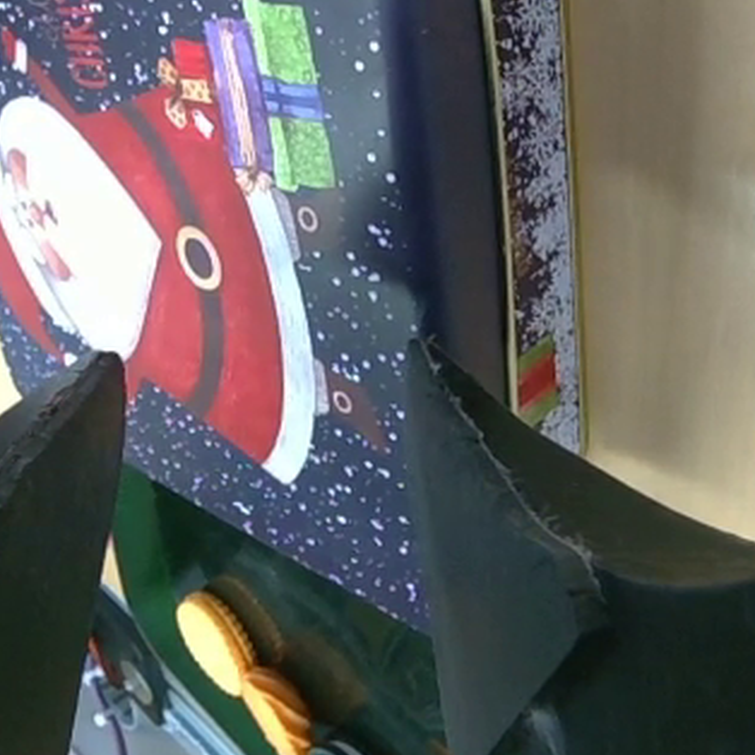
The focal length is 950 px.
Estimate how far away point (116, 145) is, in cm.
19.7
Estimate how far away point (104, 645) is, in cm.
59.8
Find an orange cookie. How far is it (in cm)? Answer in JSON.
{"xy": [220, 645], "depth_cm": 40.3}
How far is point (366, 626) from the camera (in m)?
0.322
